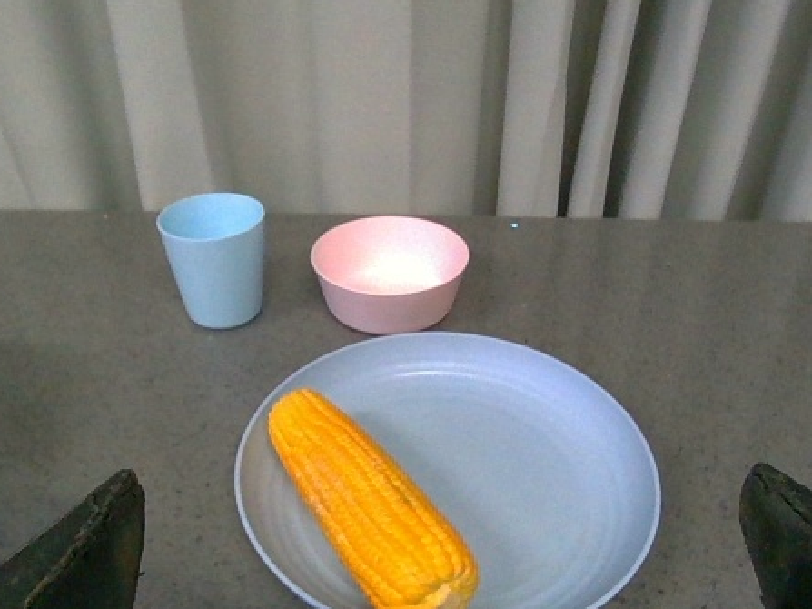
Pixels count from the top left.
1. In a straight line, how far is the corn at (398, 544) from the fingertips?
About 9.2 in.
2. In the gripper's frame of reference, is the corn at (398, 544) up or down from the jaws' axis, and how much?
Down: 6.9 in.
